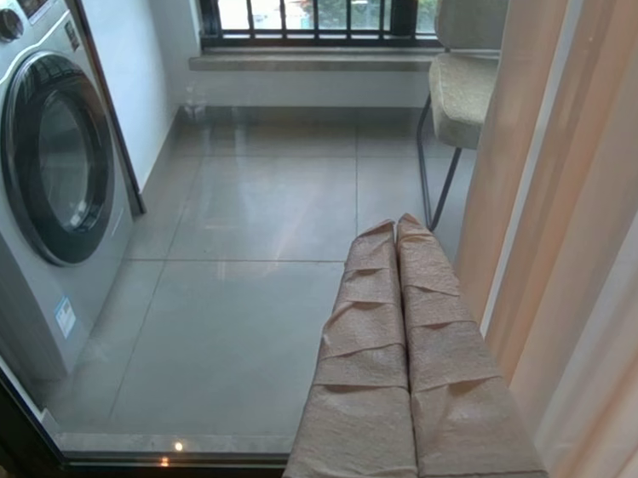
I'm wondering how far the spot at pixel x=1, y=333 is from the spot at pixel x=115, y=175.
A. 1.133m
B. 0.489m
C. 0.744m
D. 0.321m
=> B
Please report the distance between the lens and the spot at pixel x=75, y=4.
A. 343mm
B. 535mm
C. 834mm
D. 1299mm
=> D
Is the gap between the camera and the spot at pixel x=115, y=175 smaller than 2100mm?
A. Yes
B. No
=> A
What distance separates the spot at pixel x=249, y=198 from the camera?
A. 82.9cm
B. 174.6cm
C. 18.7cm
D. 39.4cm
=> B
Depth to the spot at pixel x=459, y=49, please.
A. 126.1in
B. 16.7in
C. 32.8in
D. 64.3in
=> D
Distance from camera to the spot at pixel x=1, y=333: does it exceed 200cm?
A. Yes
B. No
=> B
